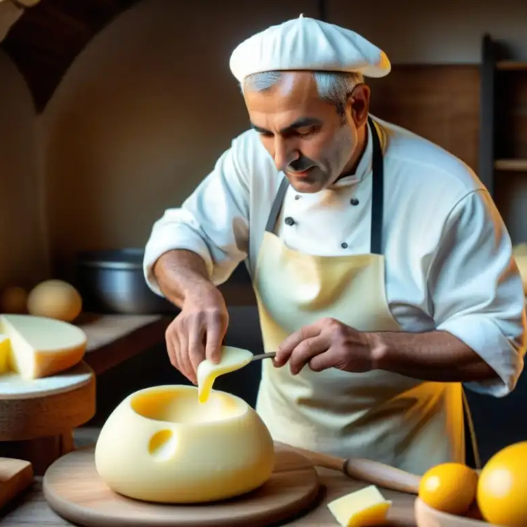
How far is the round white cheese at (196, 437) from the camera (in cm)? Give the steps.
Opposite edges: (95, 446), (273, 446)
True size ≈ 26.6 cm
Size in the image = 273 - 95 = 178 px
Focal length ≈ 880 px
Distance from the camera = focal length × true size / size in the image = 880 × 26.6 / 178 = 131.5 cm
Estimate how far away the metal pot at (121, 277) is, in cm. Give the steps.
Opposite edges: (88, 305), (173, 305)
True size ≈ 30.3 cm
Size in the image = 173 - 88 = 85 px
Distance from the camera = focal length × true size / size in the image = 880 × 30.3 / 85 = 313.7 cm
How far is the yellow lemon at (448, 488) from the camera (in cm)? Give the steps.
Opposite edges: (418, 488), (476, 488)
True size ≈ 7.4 cm
Size in the image = 476 - 418 = 58 px
Distance from the camera = focal length × true size / size in the image = 880 × 7.4 / 58 = 112.3 cm
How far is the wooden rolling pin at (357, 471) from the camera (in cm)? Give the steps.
Opposite edges: (275, 443), (418, 486)
True size ≈ 23.5 cm
Size in the image = √((418 - 275)² + (486 - 443)²) = 149 px
Distance from the camera = focal length × true size / size in the image = 880 × 23.5 / 149 = 138.8 cm
